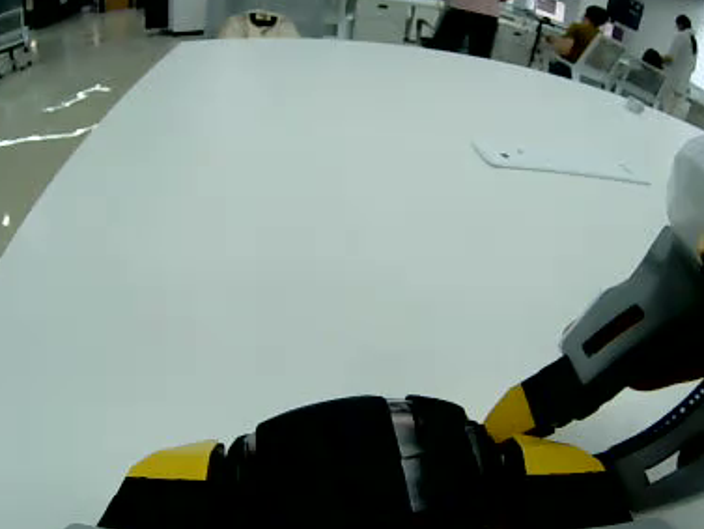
Where along the depth axis is the spot at pixel (462, 156), counting from the camera in mm?
Answer:
402
Which sits in front relative to the camera, the tape measure near (359, 509) or the spot at pixel (281, 232)?
Answer:
tape measure near (359, 509)
Can you estimate how far the tape measure near (359, 509) is from the spot at pixel (251, 240) in mm?
Answer:
215
Work out which of the spot at pixel (605, 73) and the spot at pixel (112, 303) is closer to the camera.
Answer:
spot at pixel (112, 303)
depth of the spot at pixel (154, 156)
Give it in mm.
Answer:
340
Please determine how far apart the spot at pixel (516, 167) and the spot at pixel (605, 73) are. Give it in mm.
Answer:
3177
is the spot at pixel (251, 240) further away than 100 millimetres from cam
Return a boolean.
Answer:
true
Estimate the distance from the camera to the spot at pixel (516, 167). Give it in mm.
Answer:
404
